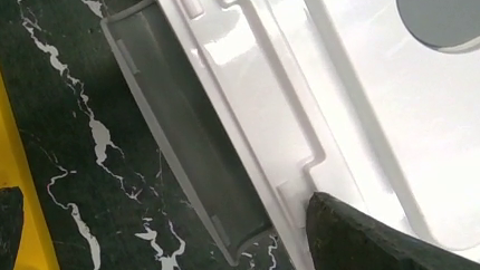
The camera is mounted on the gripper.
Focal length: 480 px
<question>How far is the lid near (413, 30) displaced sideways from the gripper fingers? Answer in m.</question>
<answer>right: 0.077 m</answer>
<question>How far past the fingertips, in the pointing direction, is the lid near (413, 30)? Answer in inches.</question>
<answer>1.5 in</answer>
